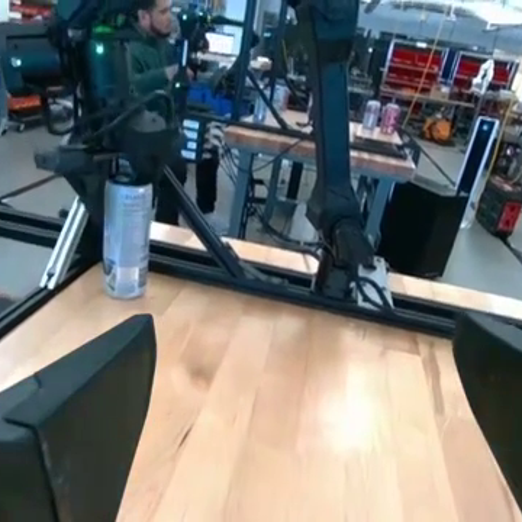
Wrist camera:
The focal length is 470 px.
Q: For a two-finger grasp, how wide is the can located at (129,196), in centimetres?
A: about 5.5 centimetres
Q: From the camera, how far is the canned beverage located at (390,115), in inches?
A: about 88.0 inches
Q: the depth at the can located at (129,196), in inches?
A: about 22.1 inches
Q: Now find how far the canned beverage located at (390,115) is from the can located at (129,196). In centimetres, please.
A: about 195.3 centimetres
